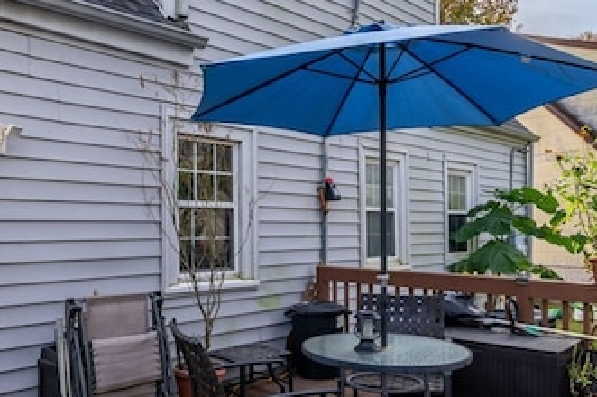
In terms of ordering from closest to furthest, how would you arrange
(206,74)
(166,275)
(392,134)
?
1. (206,74)
2. (166,275)
3. (392,134)

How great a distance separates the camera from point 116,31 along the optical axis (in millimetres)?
4176

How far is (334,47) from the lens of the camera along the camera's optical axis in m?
2.50

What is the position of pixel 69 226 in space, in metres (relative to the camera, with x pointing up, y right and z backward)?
(-0.19, -1.57, -3.86)

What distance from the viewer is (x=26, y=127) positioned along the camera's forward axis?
3654 millimetres

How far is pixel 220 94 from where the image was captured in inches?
118

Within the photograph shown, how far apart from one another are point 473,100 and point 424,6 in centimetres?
469

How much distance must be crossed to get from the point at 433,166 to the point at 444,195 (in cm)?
49

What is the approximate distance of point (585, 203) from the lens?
4559 millimetres

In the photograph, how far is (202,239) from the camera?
4.89 meters

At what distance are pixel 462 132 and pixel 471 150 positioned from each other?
467 mm

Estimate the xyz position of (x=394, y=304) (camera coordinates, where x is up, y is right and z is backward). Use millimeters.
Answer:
(-717, 633, -4042)

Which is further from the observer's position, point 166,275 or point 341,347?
point 166,275

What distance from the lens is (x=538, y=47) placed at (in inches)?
105

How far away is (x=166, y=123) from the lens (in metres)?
4.58

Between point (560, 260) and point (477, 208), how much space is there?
7.85 meters

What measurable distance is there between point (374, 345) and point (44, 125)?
252cm

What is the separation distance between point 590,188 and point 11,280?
4132 mm

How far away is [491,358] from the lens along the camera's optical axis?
3937 millimetres

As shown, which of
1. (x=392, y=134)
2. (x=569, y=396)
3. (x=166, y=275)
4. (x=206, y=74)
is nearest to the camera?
(x=206, y=74)

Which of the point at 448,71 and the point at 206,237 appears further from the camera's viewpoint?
the point at 206,237

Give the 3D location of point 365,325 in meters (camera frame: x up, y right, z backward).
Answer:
(-0.66, 0.33, -3.05)

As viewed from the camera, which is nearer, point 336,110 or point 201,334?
point 336,110
